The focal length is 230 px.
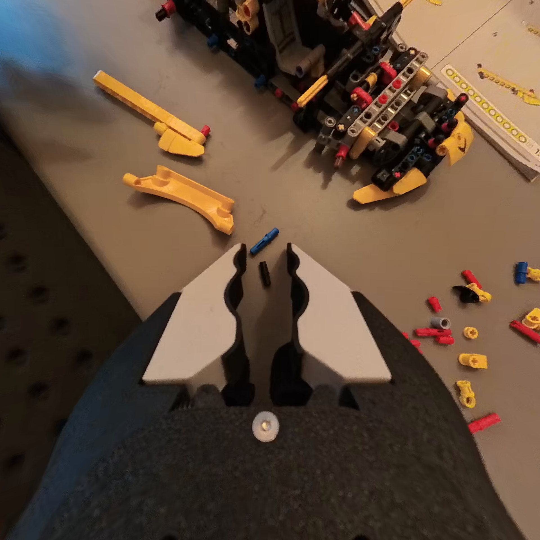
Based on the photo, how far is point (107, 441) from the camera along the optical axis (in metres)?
0.051

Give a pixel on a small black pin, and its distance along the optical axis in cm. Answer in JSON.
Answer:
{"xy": [264, 273], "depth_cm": 14.8}

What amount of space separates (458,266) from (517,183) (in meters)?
0.091

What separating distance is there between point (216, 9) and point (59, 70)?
119 millimetres

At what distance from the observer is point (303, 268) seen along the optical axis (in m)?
0.109

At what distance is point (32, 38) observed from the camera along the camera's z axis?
163mm

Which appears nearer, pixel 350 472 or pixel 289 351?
pixel 350 472

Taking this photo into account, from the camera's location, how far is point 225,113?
0.169 metres

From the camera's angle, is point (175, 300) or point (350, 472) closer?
point (350, 472)

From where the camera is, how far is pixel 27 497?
0.106 metres

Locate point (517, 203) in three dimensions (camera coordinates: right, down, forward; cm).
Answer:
(19.5, -5.2, 17.9)

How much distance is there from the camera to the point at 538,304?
0.547ft

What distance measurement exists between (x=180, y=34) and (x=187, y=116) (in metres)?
0.071

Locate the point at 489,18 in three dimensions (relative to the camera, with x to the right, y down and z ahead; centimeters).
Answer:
(19.6, -22.4, 20.2)

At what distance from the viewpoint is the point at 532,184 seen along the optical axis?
0.183 meters

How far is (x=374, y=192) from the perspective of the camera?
16.2 centimetres

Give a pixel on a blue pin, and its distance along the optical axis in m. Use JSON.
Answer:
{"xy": [264, 241], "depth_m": 0.151}

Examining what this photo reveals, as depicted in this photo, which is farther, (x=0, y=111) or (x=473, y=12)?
(x=473, y=12)

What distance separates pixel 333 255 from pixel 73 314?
6.22 inches
